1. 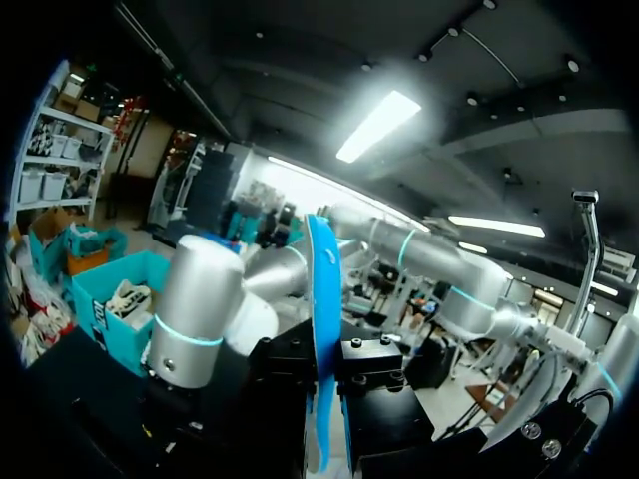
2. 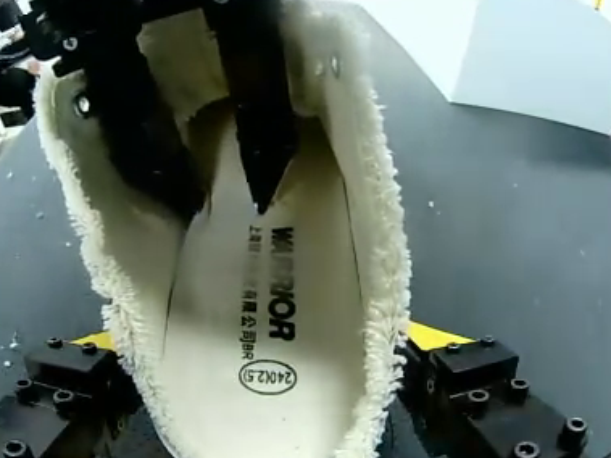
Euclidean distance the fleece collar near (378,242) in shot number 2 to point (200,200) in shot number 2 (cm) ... 8
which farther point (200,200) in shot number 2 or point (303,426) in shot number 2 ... point (200,200) in shot number 2
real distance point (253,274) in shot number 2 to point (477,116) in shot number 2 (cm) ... 25
